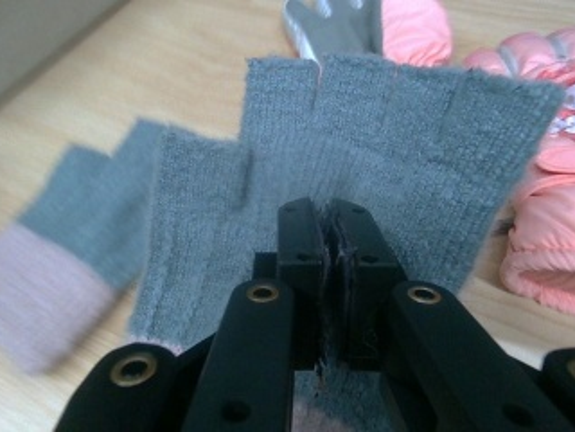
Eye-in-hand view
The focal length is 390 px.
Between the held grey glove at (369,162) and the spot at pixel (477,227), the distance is 3.2 cm.
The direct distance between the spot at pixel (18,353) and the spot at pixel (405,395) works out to 18.6 cm.
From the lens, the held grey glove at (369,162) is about 10.7 cm away.
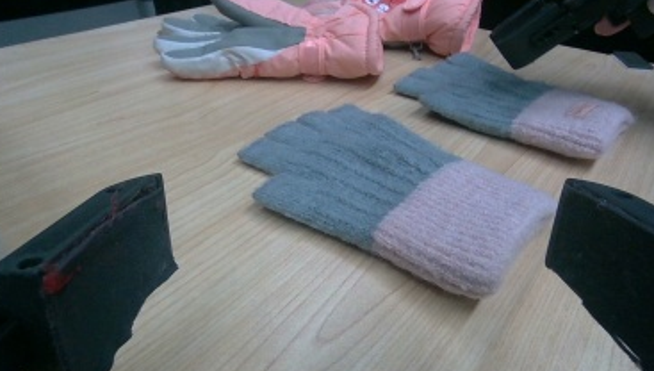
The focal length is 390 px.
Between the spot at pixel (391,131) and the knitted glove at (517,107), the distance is 9.8 cm.
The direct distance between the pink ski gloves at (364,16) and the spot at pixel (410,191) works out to 19.8 cm.
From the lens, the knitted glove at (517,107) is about 26.7 cm away.
